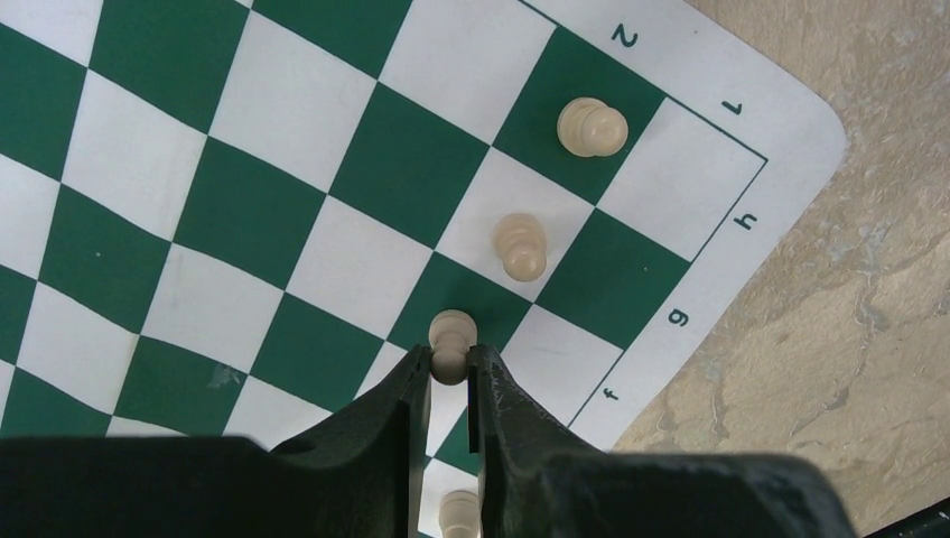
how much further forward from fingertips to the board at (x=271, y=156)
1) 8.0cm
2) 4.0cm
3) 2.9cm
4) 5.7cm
2) 4.0cm

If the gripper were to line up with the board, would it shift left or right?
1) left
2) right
1) left

